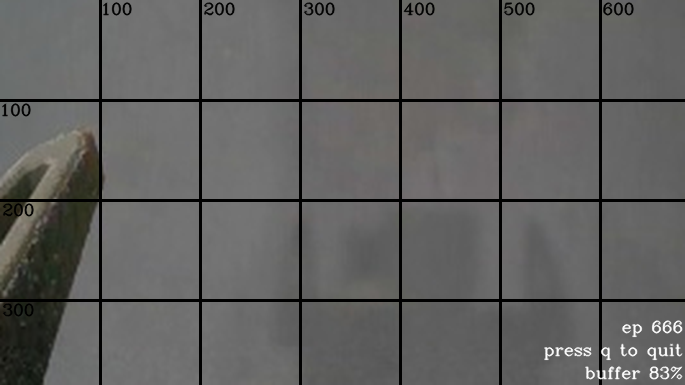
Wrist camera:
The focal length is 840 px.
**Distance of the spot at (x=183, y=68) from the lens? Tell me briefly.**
Estimated at 40.1 cm.

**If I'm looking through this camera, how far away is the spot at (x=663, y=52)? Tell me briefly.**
37.8 cm or so.

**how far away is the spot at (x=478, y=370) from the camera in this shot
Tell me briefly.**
Its depth is about 39.0 cm.

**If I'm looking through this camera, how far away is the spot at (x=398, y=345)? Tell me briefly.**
Around 39.4 cm.

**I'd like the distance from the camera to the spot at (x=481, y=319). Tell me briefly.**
Around 38.9 cm.

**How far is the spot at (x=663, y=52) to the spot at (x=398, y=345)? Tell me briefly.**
My estimate is 18.2 cm.

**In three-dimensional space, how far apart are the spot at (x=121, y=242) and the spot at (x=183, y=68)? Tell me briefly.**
Around 9.0 cm, point to point.

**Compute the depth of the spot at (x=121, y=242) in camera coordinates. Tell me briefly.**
Around 40.6 cm.

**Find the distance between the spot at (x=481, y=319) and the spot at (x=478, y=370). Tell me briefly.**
Roughly 2.4 cm.

